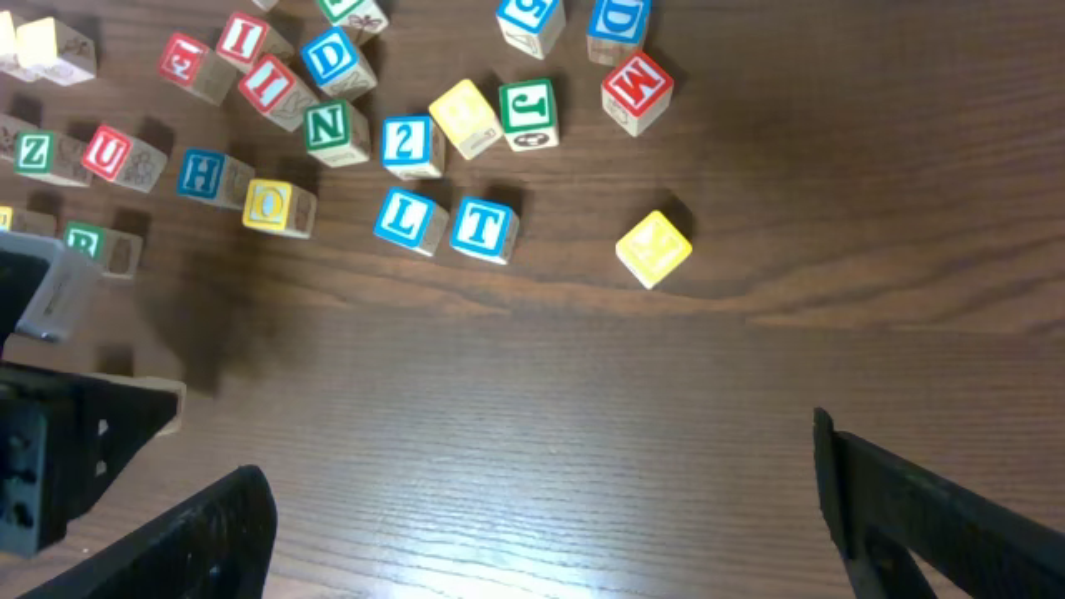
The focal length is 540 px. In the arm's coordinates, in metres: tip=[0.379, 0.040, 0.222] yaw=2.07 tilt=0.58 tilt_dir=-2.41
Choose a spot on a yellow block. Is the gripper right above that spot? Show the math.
Yellow block: at (653, 248)
Going straight down, the gripper lands at: (586, 407)
Offset right in the image ≈ 0.038 m
Offset up in the image ≈ 0.086 m
Image right, in the arm's axes = (cos(yaw), sin(yaw)) = (cos(2.07), sin(2.07)) = (-0.479, 0.878)
Image up, in the arm's axes = (-sin(yaw), cos(yaw)) = (-0.878, -0.479)
Move = offset right * image right + offset up * image up = 0.038 * (-0.479, 0.878) + 0.086 * (-0.878, -0.479) = (-0.094, -0.008) m
New position = tip + move = (0.379, 0.040) + (-0.094, -0.008) = (0.285, 0.032) m
Distance to move = sqrt((-0.094)^2 + (-0.008)^2) = 0.094 m
Lined up (within 0.02 m)? 0.094 >= 0.02, so no
